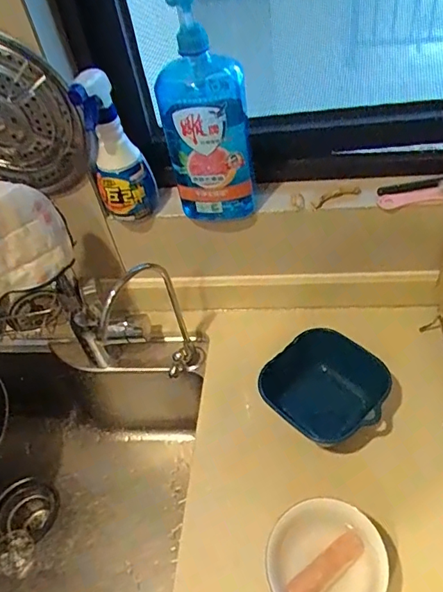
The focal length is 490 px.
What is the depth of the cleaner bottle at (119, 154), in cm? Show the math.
Edges: (88, 68), (138, 220)
Real span ≈ 21.6 cm
Apparent span = √((138 − 88)² + (220 − 68)²) = 160 px
Depth = focal length × real span / apparent span = 490 × 21.6 / 160 = 66.2 cm
